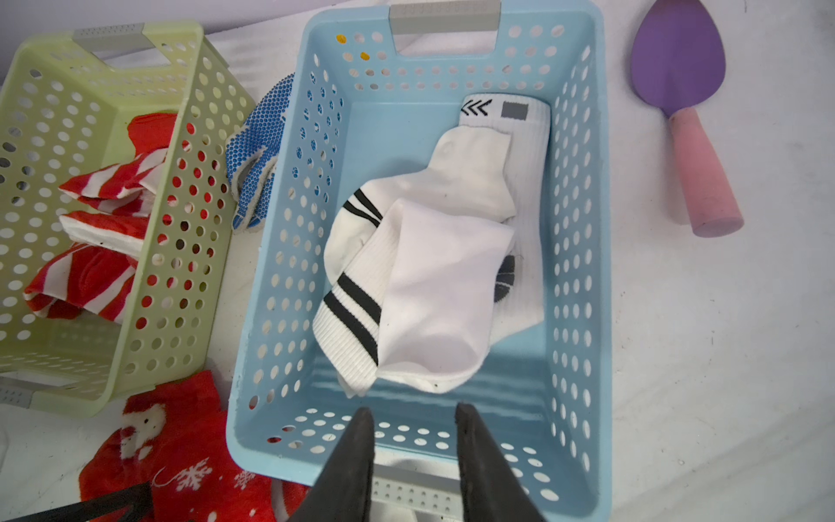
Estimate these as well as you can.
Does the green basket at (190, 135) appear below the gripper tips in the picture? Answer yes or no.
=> no
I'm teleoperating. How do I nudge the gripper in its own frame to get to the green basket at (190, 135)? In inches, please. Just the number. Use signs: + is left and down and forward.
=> 7.3, -2.4, 7.6
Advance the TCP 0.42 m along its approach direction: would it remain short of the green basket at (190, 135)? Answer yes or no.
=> no
